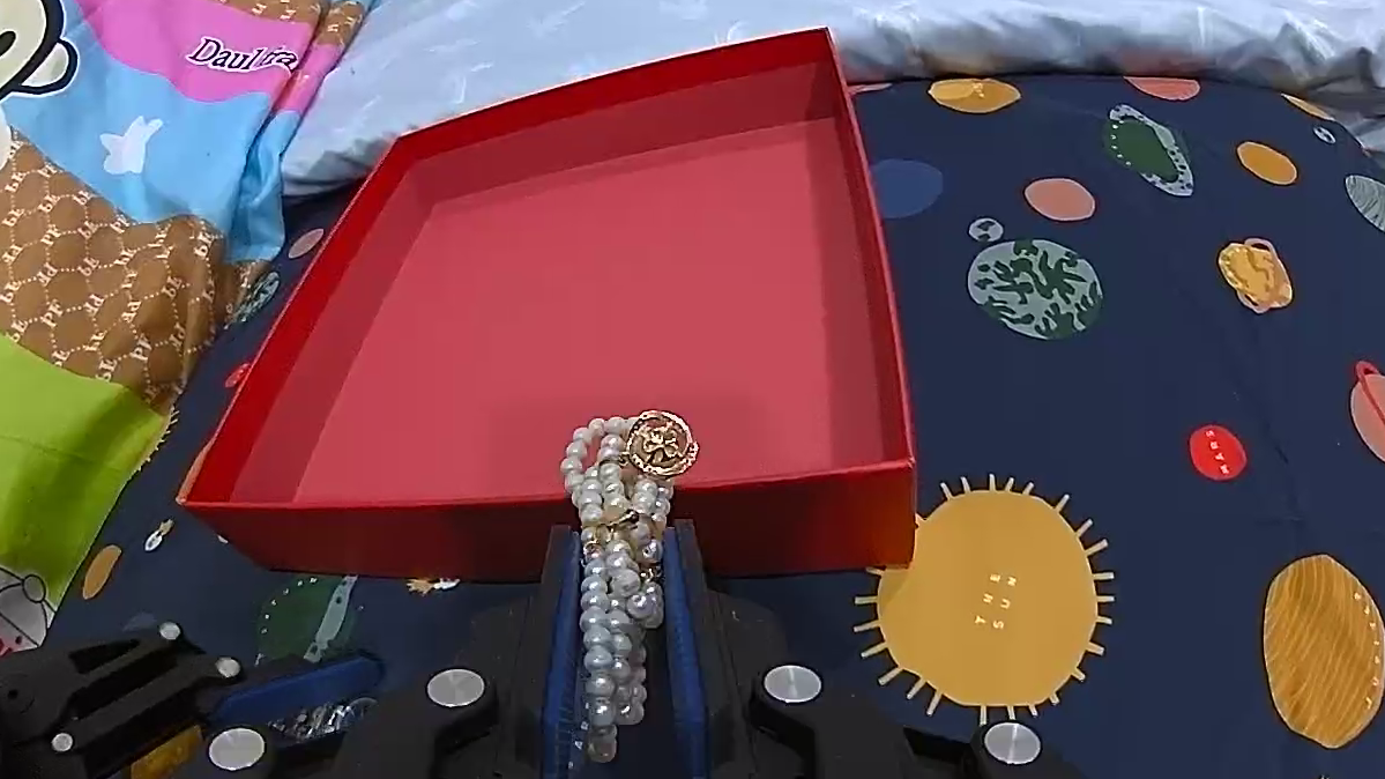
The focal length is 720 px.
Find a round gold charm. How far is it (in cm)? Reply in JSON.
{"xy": [661, 444], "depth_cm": 13.5}
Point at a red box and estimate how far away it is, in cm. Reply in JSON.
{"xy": [667, 235], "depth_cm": 30.8}
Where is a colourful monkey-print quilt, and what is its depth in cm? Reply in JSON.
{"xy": [71, 79], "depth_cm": 41.6}
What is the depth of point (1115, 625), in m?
0.144
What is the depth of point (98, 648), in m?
0.177
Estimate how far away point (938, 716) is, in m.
0.149
